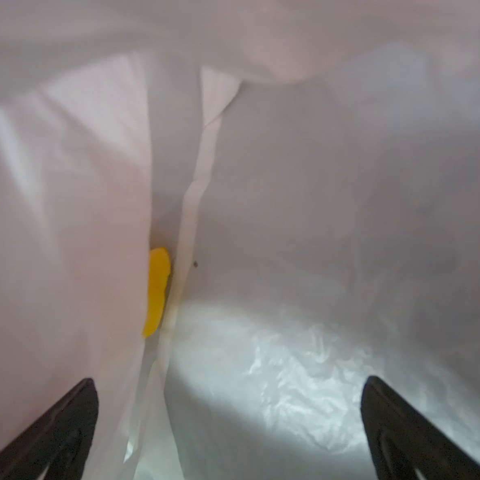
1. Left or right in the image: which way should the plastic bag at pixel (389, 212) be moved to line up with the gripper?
left
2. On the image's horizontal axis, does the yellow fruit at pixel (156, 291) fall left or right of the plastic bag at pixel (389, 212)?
left
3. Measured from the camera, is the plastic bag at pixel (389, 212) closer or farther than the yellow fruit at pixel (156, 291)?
closer
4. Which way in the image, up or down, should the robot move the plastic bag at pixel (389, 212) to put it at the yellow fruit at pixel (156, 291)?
down
